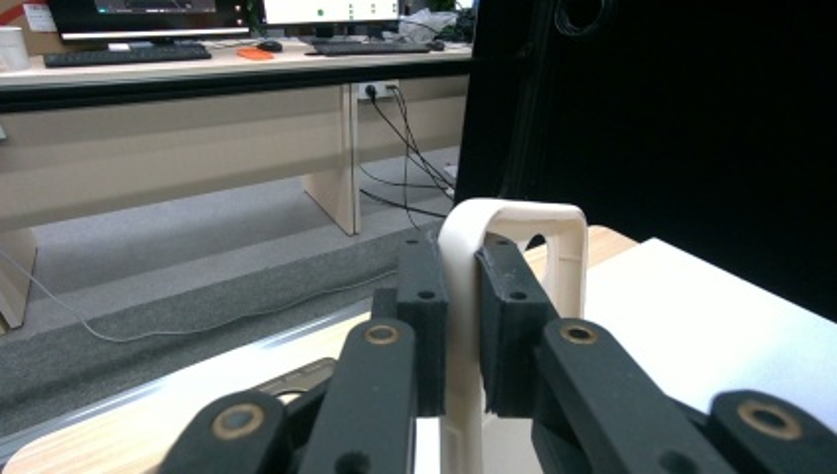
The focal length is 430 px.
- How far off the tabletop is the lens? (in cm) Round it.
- It's 34 centimeters up.
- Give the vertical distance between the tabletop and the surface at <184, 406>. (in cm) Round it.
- Its height is 0 centimeters.
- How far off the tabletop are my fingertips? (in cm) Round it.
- The tips are 28 centimeters up.
